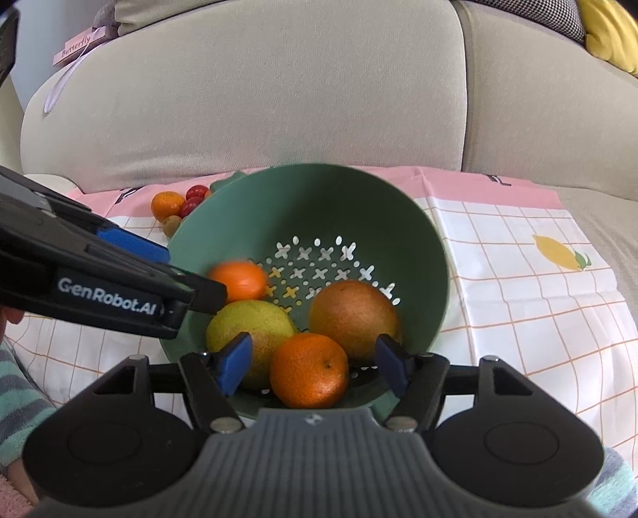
| closer: the spot at 345,348 or the spot at 116,187 | the spot at 345,348 |
| the spot at 408,304 depth value | 20.8 centimeters |
| real distance the spot at 408,304 to the spot at 86,360 | 31.1 centimeters |
| distance from camera to the spot at 416,383 | 7.7 centimeters |
